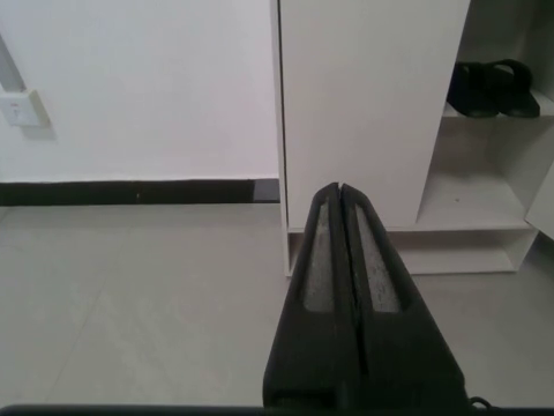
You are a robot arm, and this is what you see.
(1) Depth estimate for the point at column 135, row 148, please.
Solution: 1.047 m
(2) Depth estimate for the point at column 97, row 305, please.
Solution: 0.896 m
(3) Depth estimate for the point at column 35, row 392, please.
Solution: 0.756 m
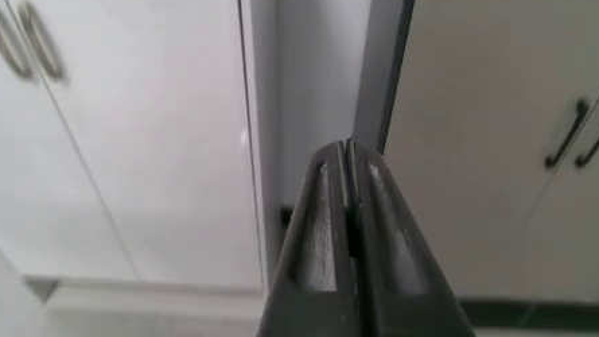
(4) Depth estimate for the point at column 578, row 109, please.
Solution: 0.654 m
(5) Depth estimate for the point at column 259, row 202, please.
Solution: 0.835 m
(6) Depth estimate for the point at column 236, row 320, please.
Solution: 1.045 m
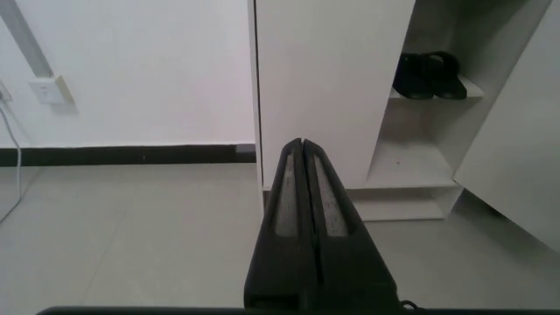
(7) Depth estimate for the point at column 532, row 20, please.
Solution: 0.557 m
(8) Depth estimate for the point at column 112, row 288, please.
Solution: 0.732 m
(9) Depth estimate for the point at column 176, row 262, please.
Solution: 0.786 m
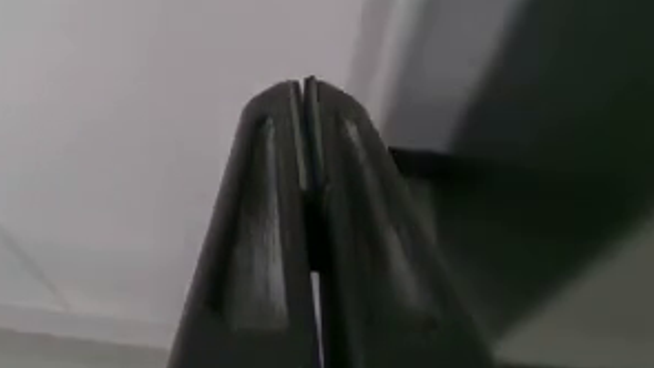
(10) Depth estimate for the point at column 218, row 103, please.
Solution: 0.387 m
(11) Depth estimate for the point at column 142, row 98, please.
Solution: 0.387 m
(12) Depth estimate for the point at column 140, row 218, please.
Solution: 0.544 m
